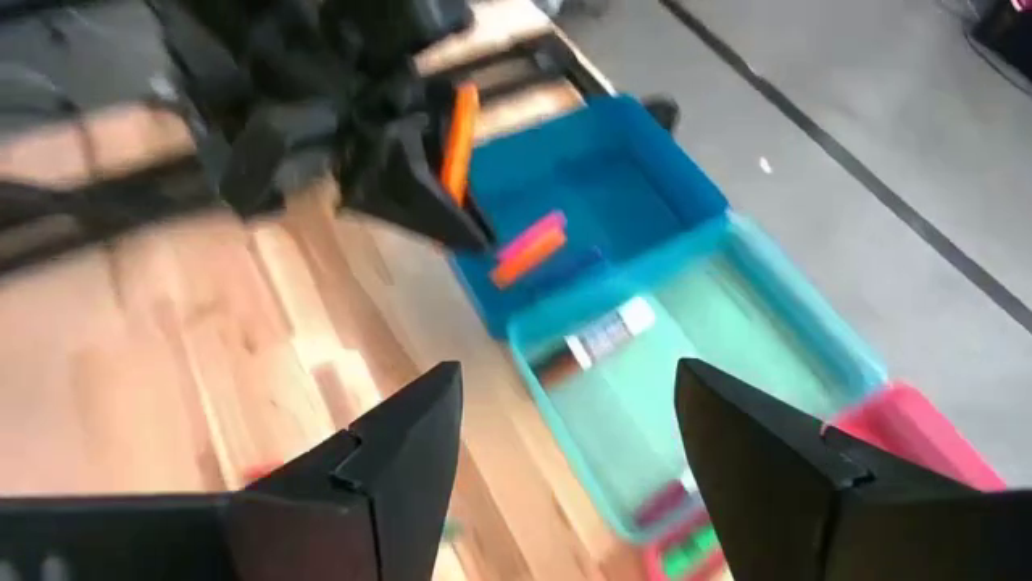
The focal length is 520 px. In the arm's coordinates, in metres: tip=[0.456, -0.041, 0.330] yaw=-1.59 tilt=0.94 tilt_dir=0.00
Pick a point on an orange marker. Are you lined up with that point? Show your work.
Orange marker: pixel (457, 134)
Where the gripper would land if lowered straight down: (547, 563)
Error right in the picture ≈ -0.050 m
Error up in the picture ≈ 0.188 m
Picture right, in the arm's axes = (cos(yaw), sin(yaw)) = (cos(-1.59), sin(-1.59)) = (-0.019, -1.000)
Picture up, in the arm's axes = (-sin(yaw), cos(yaw)) = (1.000, -0.019)
Move = error right × picture right + error up × picture up = -0.050 × (-0.019, -1.000) + 0.188 × (1.000, -0.019) = (0.189, 0.046) m
New position = tip + move = (0.456, -0.041) + (0.189, 0.046) = (0.645, 0.005) m
Length of the move = √(0.189² + 0.046²) = 0.195 m
Lined up (within 0.02 m)? 0.195 ≥ 0.02, so no
